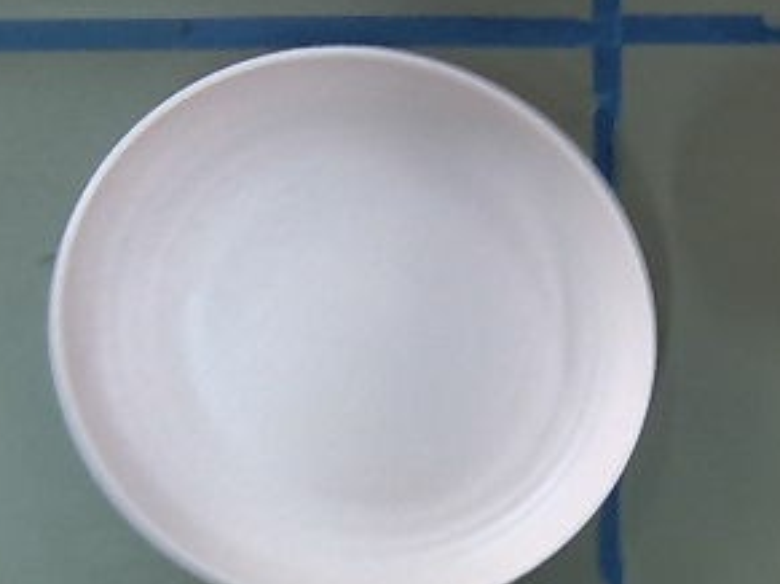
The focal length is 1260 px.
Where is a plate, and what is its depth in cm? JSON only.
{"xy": [352, 298], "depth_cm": 43.4}
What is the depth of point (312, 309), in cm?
43.3
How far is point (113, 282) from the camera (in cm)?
41.3
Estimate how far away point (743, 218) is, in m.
0.447
